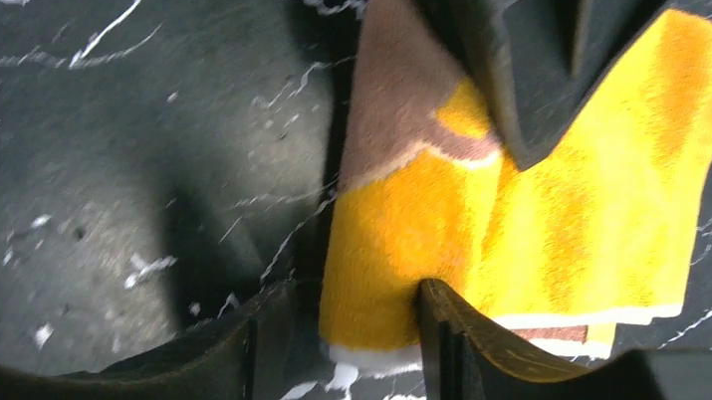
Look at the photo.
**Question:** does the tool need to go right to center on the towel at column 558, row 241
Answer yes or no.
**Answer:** yes

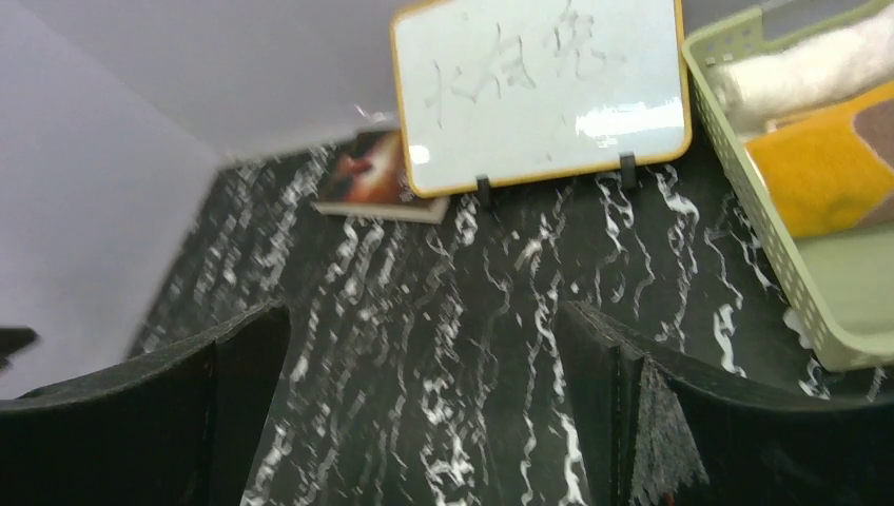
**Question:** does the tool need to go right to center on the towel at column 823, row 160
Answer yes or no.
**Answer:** yes

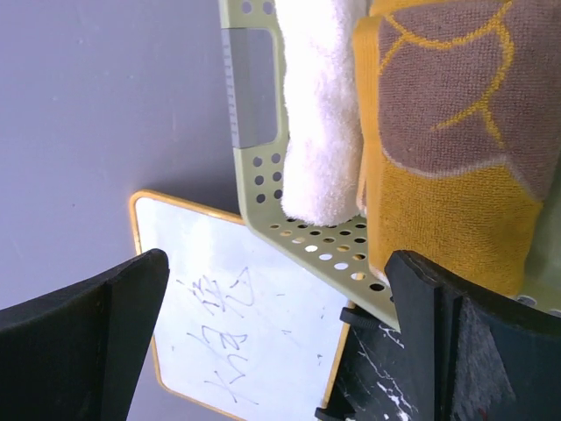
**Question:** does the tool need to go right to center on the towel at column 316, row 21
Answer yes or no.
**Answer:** yes

